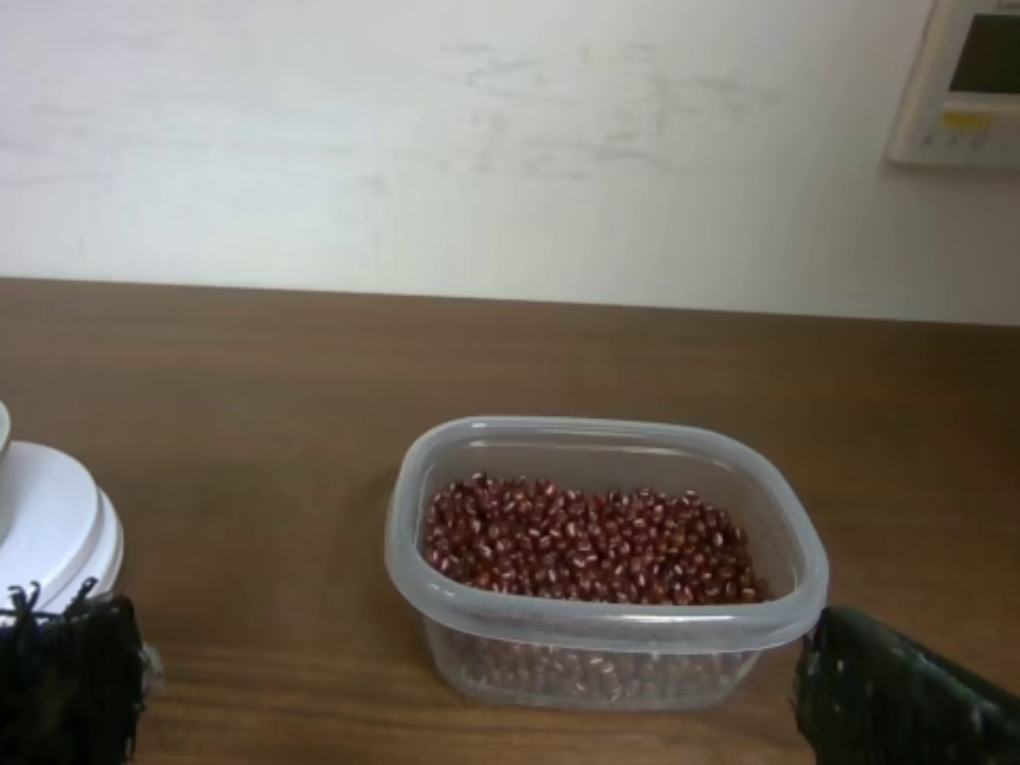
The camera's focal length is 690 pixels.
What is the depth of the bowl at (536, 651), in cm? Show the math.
True size ≈ 15.6 cm
Edges: (384, 556), (828, 573)
Apparent size = √((828 − 384)² + (573 − 556)²) = 444 px
Depth = focal length × true size / apparent size = 690 × 15.6 / 444 = 24.2 cm
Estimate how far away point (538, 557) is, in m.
0.28
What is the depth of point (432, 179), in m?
0.57
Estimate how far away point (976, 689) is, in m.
0.07
